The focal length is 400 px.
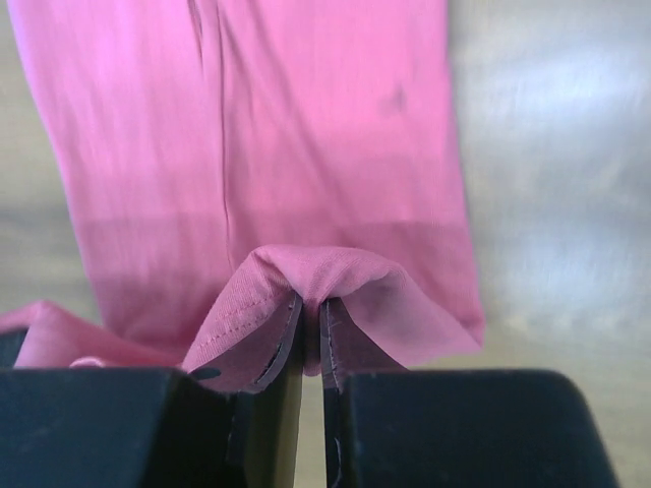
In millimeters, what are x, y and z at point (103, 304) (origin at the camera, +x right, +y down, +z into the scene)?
(-149, 38, 265)

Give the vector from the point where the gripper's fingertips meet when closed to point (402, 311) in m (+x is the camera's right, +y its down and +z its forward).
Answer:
(0.037, 0.009, 0.023)

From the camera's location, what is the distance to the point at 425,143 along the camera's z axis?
0.19m

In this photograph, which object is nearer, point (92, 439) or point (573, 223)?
point (92, 439)

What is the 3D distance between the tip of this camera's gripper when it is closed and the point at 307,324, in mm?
30

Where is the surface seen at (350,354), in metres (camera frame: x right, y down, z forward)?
(0.005, 0.023, 0.085)

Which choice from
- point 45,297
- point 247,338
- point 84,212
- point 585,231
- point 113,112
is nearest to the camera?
point 247,338

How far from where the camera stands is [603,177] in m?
0.18

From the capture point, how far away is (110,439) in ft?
0.10

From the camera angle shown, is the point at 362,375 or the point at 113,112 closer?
the point at 362,375

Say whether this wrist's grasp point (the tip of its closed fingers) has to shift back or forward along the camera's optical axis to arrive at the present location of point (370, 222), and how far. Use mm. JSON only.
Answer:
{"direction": "forward", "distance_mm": 59}

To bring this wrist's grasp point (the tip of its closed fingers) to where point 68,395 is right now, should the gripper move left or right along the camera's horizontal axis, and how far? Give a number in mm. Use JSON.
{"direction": "left", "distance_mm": 16}

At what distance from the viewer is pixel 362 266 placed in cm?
14.5

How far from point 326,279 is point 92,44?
7.97 inches

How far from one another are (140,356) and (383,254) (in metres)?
0.13

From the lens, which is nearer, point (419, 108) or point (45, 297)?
point (419, 108)

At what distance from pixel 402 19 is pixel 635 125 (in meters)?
0.11

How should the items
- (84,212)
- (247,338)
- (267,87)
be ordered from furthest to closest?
(84,212) > (267,87) > (247,338)

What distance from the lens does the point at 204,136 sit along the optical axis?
22.1cm

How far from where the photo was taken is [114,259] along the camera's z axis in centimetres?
25.5

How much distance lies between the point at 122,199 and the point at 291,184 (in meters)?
0.11

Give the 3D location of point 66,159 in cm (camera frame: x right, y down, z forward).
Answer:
(-16.3, -5.5, 24.9)

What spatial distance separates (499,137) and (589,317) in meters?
0.10

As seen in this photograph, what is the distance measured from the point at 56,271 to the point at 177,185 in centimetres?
12.2

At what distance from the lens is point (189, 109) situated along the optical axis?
8.63 inches

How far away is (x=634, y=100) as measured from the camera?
16.6 cm

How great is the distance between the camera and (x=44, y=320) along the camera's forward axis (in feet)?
0.57
